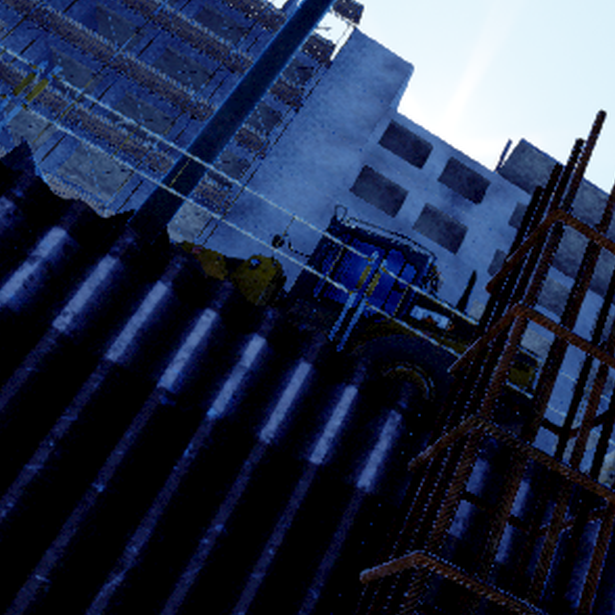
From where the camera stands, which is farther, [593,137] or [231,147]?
[231,147]

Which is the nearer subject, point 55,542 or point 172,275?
point 55,542

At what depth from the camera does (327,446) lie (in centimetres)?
618

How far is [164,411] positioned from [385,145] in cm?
3963

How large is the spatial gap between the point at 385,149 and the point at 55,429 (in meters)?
36.4

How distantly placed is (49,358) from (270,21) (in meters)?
38.8

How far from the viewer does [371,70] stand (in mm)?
42664

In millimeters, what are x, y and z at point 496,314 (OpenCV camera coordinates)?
(657, 27, 2265)

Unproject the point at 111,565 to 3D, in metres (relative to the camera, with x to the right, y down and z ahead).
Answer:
(-1.55, 2.08, 5.39)

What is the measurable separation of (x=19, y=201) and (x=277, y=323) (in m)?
2.50

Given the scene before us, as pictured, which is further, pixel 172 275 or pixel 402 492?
pixel 172 275

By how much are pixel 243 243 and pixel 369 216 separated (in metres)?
7.22

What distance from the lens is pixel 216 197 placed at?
116 feet

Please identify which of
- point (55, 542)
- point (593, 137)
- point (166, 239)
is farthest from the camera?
point (166, 239)

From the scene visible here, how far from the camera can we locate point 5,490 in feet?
18.1

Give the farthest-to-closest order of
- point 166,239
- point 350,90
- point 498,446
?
point 350,90 → point 166,239 → point 498,446

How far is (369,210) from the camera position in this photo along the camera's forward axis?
124ft

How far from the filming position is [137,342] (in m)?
6.35

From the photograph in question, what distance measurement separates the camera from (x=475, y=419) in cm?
170

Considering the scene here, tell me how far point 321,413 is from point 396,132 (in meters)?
38.3

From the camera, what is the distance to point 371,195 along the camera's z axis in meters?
41.7

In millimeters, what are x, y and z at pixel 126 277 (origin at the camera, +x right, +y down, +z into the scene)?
(-1635, -232, 6698)

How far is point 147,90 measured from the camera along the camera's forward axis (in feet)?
124
